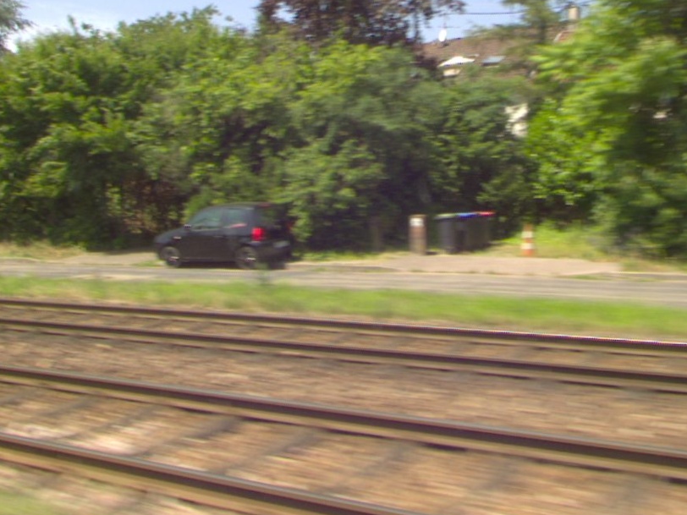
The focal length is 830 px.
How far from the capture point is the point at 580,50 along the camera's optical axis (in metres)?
16.9

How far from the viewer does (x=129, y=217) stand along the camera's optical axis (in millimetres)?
32356

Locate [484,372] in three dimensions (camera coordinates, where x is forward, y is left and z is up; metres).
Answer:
(7.22, -1.22, -0.96)

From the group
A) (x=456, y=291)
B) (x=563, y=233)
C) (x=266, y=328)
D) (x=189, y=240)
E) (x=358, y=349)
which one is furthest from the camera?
(x=563, y=233)

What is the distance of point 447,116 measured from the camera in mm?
24147

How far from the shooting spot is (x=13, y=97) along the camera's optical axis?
2445 centimetres

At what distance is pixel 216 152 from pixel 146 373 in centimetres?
1612

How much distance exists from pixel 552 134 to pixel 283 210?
925 centimetres

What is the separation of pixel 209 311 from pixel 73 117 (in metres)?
15.6

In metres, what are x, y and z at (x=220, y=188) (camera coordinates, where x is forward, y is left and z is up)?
(23.53, 3.48, 1.90)

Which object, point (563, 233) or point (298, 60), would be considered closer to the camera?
point (563, 233)

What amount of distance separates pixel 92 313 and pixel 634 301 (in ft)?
25.0

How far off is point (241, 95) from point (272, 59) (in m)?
2.16

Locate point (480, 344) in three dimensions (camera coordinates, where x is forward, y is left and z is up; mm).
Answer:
(8846, -1462, -890)

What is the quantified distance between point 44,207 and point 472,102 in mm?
13945

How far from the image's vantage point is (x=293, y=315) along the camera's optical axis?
10.9 metres

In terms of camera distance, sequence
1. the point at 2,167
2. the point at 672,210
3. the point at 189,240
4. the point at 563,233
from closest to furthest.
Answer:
the point at 672,210
the point at 189,240
the point at 563,233
the point at 2,167

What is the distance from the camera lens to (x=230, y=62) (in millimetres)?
25007

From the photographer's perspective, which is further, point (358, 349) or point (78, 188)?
point (78, 188)

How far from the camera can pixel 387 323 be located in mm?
9509

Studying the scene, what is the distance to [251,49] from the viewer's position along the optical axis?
25.4 meters

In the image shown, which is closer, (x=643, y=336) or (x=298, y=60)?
(x=643, y=336)

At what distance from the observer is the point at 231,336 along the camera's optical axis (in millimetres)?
8769
